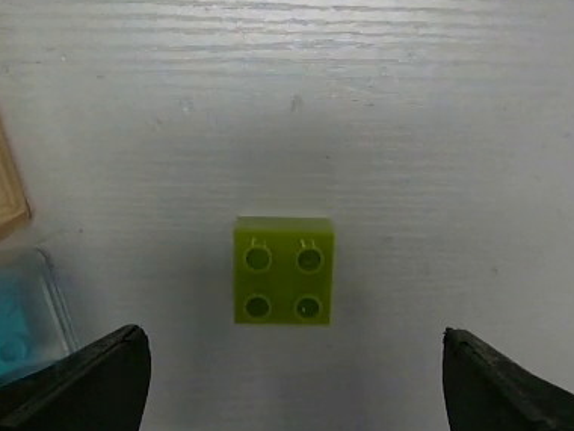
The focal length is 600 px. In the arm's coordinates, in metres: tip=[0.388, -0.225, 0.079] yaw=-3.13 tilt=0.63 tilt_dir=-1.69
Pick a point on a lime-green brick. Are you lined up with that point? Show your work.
Lime-green brick: pixel (284, 254)
Going straight down, the gripper lands at: (286, 293)
Error right in the picture ≈ -0.001 m
Error up in the picture ≈ 0.013 m
Picture right, in the arm's axes = (cos(yaw), sin(yaw)) = (cos(-3.13), sin(-3.13)) = (-1.000, -0.012)
Picture up, in the arm's axes = (-sin(yaw), cos(yaw)) = (0.012, -1.000)
Move = error right · picture right + error up · picture up = -0.001 · (-1.000, -0.012) + 0.013 · (0.012, -1.000) = (0.001, -0.013) m
New position = tip + move = (0.388, -0.225) + (0.001, -0.013) = (0.389, -0.238) m
Distance to move = √(0.001² + (-0.013)²) = 0.013 m
Lined up (within 0.02 m)? 0.013 < 0.02, so yes
